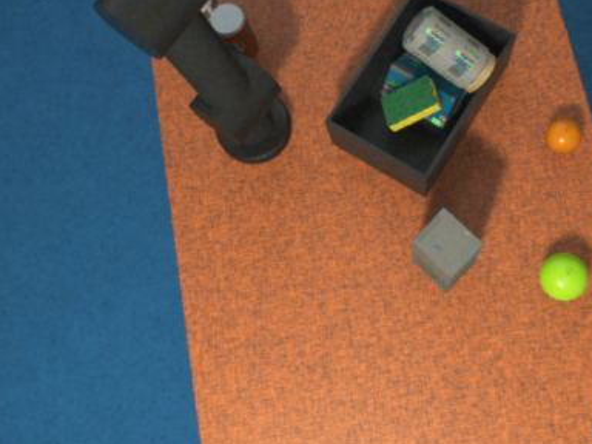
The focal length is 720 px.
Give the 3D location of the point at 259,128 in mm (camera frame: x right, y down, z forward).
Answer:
(-63, -163, 1270)

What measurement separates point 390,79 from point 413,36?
0.119 m

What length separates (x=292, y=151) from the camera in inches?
52.82

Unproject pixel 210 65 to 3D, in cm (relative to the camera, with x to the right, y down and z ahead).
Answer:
(-12.3, -22.7, 105.2)

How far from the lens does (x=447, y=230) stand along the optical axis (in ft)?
3.485

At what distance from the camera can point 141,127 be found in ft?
7.431

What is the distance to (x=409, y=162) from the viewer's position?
129.4 cm

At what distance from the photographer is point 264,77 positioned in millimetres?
1171

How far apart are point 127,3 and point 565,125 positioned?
0.748 meters

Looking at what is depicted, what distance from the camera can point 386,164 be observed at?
1.228 metres

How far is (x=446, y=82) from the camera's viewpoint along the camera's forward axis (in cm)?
123.9

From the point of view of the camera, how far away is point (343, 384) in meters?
1.239

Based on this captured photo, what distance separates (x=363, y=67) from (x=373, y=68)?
56 millimetres

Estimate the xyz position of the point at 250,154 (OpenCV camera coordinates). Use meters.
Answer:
(-0.081, -0.122, 1.316)

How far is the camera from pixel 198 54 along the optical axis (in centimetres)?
102.0
